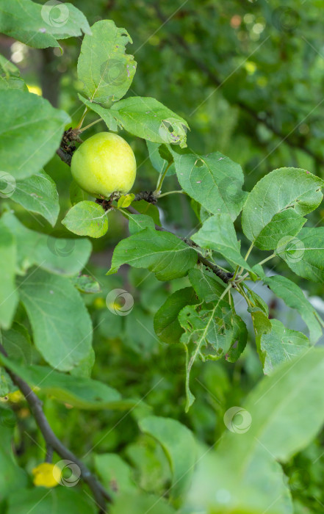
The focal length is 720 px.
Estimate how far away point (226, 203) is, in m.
0.563
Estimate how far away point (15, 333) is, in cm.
55.6
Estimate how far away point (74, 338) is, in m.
0.460
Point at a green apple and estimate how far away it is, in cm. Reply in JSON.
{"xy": [104, 165], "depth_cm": 56.7}
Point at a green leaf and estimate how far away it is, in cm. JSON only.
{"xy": [206, 335], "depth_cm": 54.5}
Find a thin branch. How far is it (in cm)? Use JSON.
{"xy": [158, 227], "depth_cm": 62.6}
